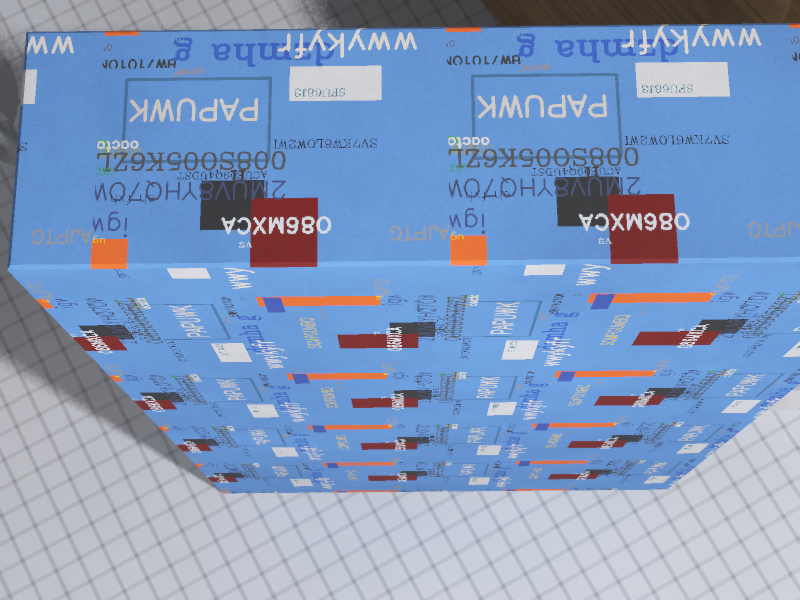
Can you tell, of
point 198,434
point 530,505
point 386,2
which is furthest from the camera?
point 386,2

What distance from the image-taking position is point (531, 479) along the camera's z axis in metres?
0.525

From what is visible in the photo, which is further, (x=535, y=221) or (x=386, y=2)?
(x=386, y=2)

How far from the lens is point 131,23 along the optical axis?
0.619m

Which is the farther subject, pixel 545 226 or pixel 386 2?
pixel 386 2

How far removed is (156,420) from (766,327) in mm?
190

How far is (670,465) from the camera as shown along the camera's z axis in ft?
1.622

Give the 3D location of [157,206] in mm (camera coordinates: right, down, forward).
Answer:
(-48, -19, 264)

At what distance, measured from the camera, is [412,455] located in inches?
18.48

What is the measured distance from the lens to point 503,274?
0.266 metres

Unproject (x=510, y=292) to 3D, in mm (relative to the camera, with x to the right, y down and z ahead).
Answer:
(23, -2, 278)

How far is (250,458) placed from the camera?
1.552 feet

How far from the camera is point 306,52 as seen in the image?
27.3 centimetres

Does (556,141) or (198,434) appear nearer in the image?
(556,141)

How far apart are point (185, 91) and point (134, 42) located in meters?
0.016

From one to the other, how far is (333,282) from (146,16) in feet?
1.268

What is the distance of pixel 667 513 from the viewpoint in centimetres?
55.2

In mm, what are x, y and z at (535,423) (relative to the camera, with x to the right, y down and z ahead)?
(42, 39, 415)

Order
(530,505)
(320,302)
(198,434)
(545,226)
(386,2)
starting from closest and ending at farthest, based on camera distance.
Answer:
(545,226)
(320,302)
(198,434)
(530,505)
(386,2)

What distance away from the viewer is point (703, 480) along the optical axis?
556 mm

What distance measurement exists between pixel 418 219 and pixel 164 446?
0.327m

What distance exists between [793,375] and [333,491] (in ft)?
0.807

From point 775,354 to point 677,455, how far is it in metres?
0.148
